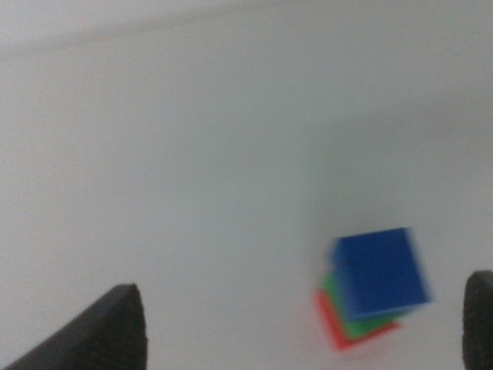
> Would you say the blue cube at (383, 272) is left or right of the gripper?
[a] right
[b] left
[a]
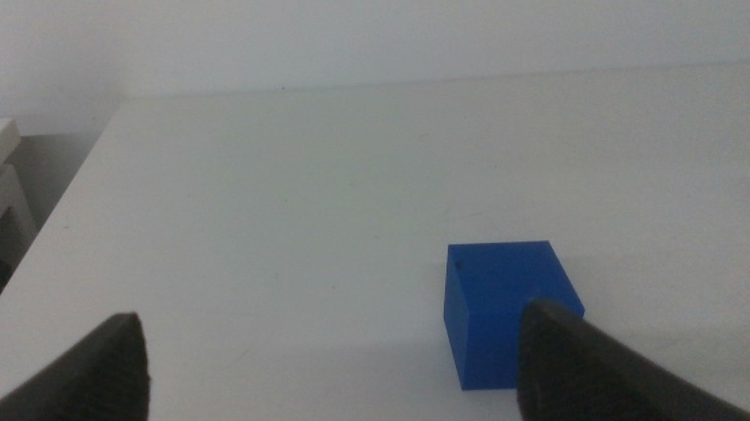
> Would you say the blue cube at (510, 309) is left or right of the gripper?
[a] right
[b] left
[a]
